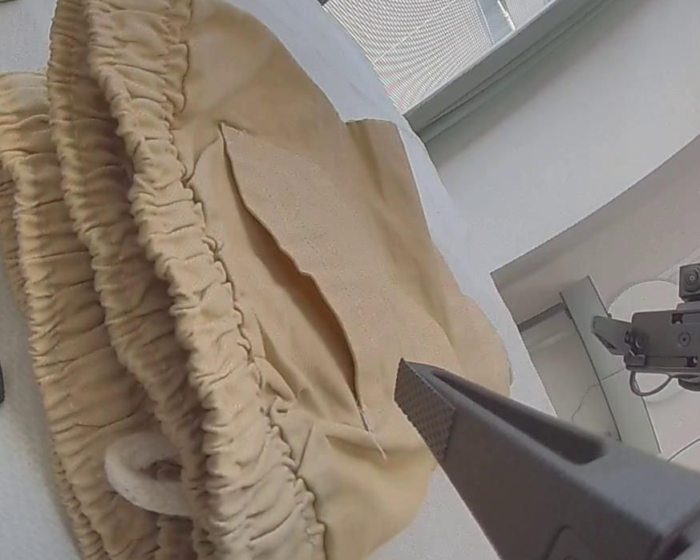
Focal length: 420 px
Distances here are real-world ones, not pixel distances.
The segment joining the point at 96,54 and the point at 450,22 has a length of 2.007 m.
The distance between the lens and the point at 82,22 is 0.065 m.
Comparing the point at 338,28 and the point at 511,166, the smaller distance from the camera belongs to the point at 338,28.
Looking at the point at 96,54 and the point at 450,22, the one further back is the point at 450,22.
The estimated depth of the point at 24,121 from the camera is 0.069 m.
